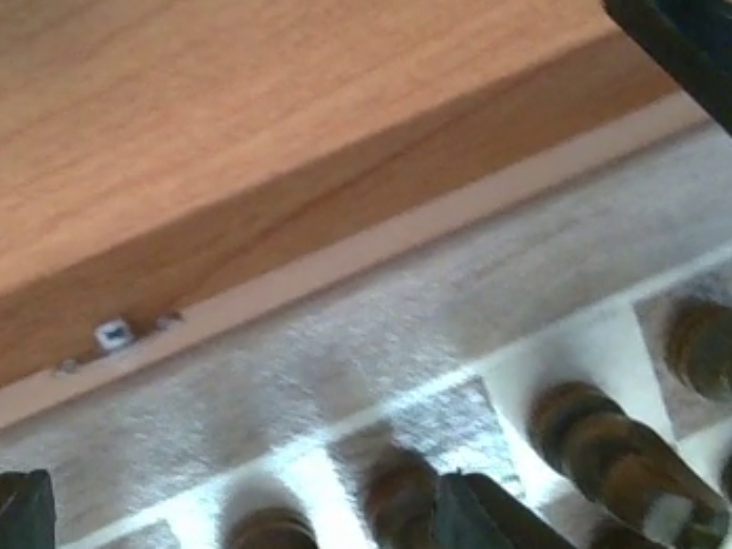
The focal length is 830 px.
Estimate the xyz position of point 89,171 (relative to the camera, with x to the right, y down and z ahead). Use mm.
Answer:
(-52, -19, 148)

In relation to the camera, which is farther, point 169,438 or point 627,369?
point 627,369

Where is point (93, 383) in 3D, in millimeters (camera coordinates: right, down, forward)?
(-47, 19, 138)

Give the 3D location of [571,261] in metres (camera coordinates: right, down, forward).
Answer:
(0.035, -0.002, 0.151)

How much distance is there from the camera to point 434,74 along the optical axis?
0.162 meters

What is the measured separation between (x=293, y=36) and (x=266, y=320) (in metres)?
0.054

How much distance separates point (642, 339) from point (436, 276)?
0.042 meters

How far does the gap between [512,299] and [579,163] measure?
0.095 ft

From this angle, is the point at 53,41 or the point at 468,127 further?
the point at 468,127

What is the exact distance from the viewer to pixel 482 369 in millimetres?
152

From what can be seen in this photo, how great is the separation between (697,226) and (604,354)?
1.10 inches

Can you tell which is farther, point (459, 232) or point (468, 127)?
point (468, 127)

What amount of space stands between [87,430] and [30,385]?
0.88 inches

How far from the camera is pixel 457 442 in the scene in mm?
154

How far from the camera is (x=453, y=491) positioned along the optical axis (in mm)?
92

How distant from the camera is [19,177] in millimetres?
145

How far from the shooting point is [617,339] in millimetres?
157

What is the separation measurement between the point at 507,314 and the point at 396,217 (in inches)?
1.19

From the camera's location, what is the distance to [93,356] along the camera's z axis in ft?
0.495

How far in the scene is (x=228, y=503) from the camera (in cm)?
14.5

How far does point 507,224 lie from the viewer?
14.7cm
